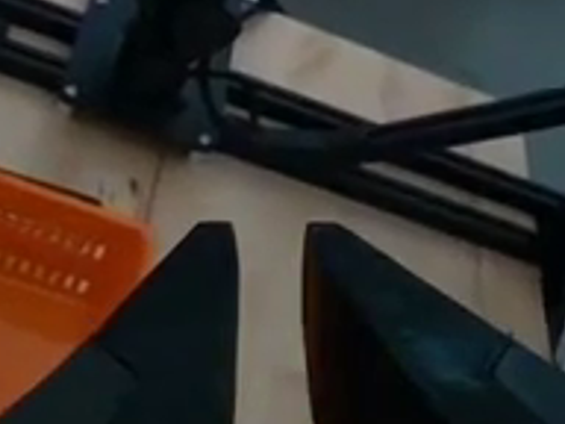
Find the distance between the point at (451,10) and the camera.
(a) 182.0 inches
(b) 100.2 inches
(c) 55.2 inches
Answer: b
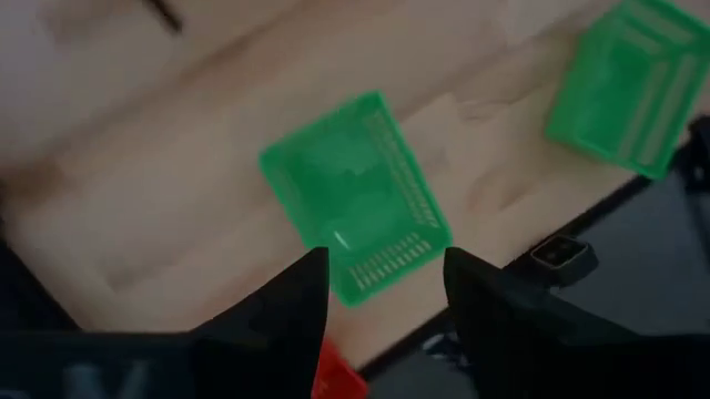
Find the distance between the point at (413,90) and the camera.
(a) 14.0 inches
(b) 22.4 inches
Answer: a
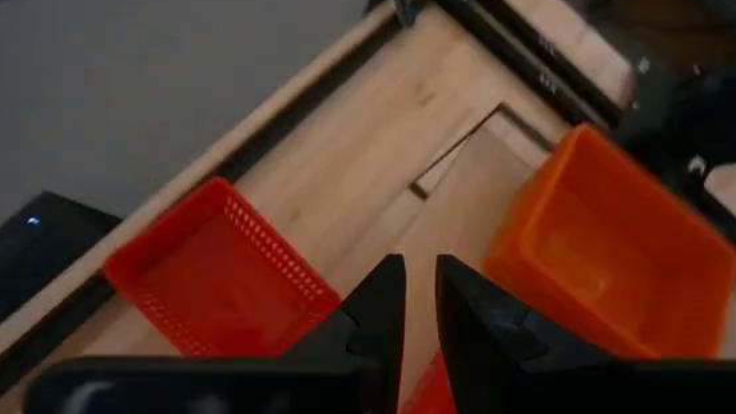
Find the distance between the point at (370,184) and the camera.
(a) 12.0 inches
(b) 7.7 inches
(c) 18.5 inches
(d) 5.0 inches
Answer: c
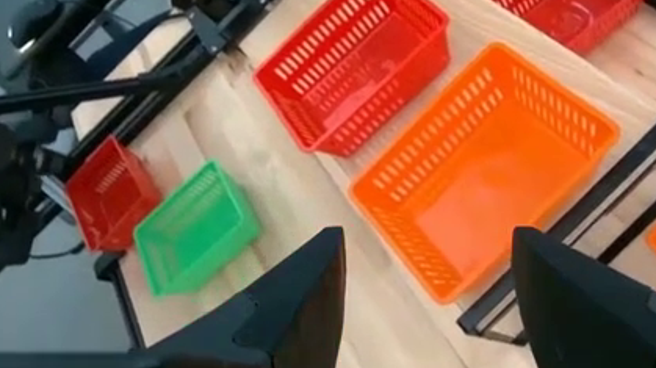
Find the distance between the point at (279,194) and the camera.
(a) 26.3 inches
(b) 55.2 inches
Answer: a
